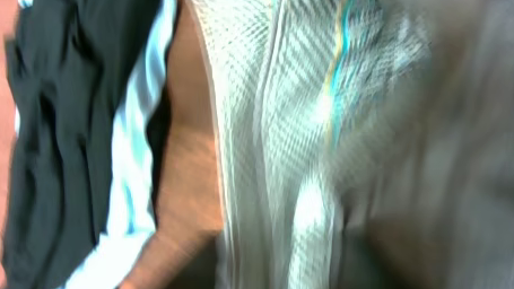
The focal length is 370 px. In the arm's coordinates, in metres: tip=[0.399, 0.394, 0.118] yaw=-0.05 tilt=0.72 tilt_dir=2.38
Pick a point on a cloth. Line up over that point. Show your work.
Cloth: at (75, 49)
Where the gripper would land: (411, 186)
Offset right in the image ≈ -0.292 m
Offset up in the image ≈ 0.100 m
Image right, in the arm's axes = (cos(yaw), sin(yaw)) = (cos(-0.05), sin(-0.05)) = (0.999, -0.050)
Image up, in the arm's axes = (-sin(yaw), cos(yaw)) = (0.050, 0.999)
Move = offset right * image right + offset up * image up = -0.292 * (0.999, -0.050) + 0.100 * (0.050, 0.999) = (-0.287, 0.115) m
Target = tip + move = (0.399, 0.394) + (-0.287, 0.115) = (0.112, 0.509) m
Length of the move = sqrt((-0.287)^2 + 0.115^2) = 0.309 m
Lined up to begin with (within 0.02 m)? 0.309 >= 0.02, so no
